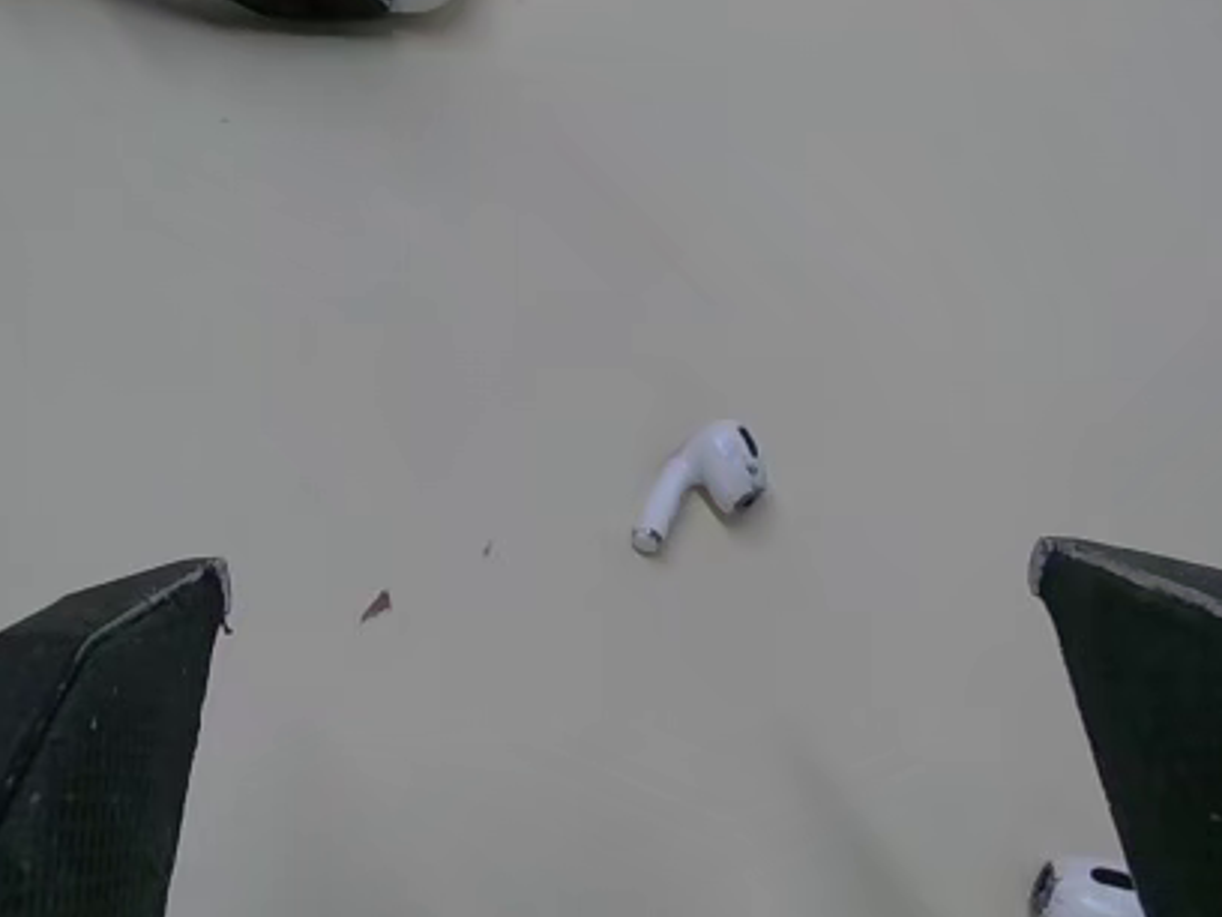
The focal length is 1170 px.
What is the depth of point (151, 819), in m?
0.083
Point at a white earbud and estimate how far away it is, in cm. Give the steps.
Position in the image: (720, 459)
Opposite edges: (645, 506), (758, 451)
Size in pixels = √((758 - 645)² + (506 - 451)²) = 126 px
Actual size ≈ 2.3 cm
Depth = focal length · actual size / size in pixels = 1170 · 2.3 / 126 = 21.4 cm
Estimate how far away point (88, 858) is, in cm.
7.2
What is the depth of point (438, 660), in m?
0.192
